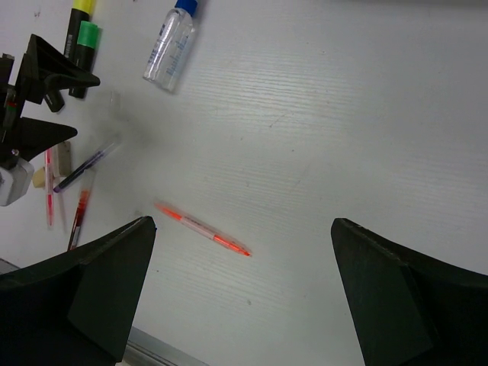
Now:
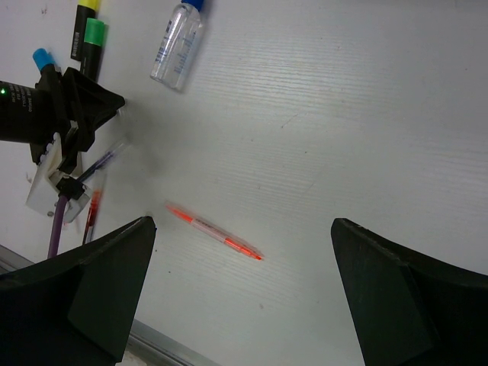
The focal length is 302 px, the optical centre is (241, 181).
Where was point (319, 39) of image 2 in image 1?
[306, 44]
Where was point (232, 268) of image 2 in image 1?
[221, 265]
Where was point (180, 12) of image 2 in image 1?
[173, 16]
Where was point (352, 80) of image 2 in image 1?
[336, 82]
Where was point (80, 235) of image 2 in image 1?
[67, 235]
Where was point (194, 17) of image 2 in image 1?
[187, 21]
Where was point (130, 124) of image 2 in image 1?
[121, 124]
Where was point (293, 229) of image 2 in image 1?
[280, 225]
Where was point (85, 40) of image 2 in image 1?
[78, 42]
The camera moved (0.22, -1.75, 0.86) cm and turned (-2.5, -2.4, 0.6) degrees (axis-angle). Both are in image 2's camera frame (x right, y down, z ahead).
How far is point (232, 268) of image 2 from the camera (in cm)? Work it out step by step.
Same point in image 1: (221, 265)
Lens distortion: small
Corrected for the turn = (221, 265) rotated by (2.5, 2.4, -0.6) degrees = (235, 251)
Shift in y = 251 - 268 = -17 px
Pixels from centre = 251 - 181 = 70 px
Depth = (focal length · move down - pixels from centre · move ahead) / shift = (302 · (-1.75) - 70 · 0.86) / (-17) = (-528.5 - 60.2) / (-17) = -588.7 / (-17) = 34.6 cm
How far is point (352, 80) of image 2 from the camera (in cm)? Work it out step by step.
Same point in image 1: (336, 82)
Lens distortion: small
Corrected for the turn = (336, 82) rotated by (2.5, 2.4, -0.6) degrees = (351, 65)
Shift in y = 65 - 80 = -15 px
Pixels from centre = 65 - 181 = -116 px
Depth = (focal length · move down - pixels from centre · move ahead) / shift = (302 · (-1.75) - (-116) · 0.86) / (-15) = (-528.5 - (-99.76)) / (-15) = -428.74 / (-15) = 28.6 cm
